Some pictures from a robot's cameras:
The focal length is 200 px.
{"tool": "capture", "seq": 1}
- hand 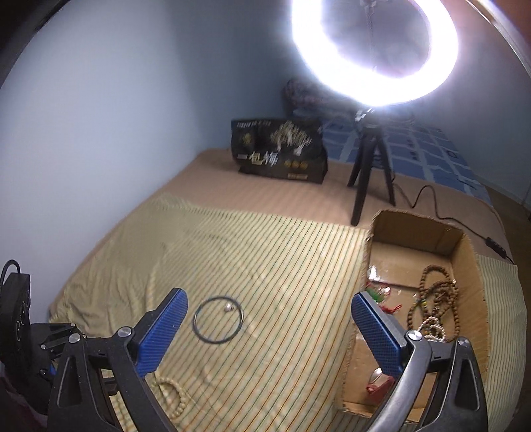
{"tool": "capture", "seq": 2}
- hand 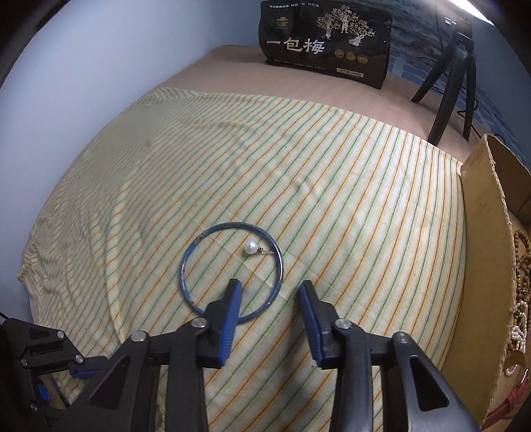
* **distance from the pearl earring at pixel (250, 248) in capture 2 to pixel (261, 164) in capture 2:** 0.077 meters.
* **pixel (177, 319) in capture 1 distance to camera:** 0.091 meters.
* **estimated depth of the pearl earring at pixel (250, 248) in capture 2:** 0.132 meters.
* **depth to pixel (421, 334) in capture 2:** 0.093 meters.
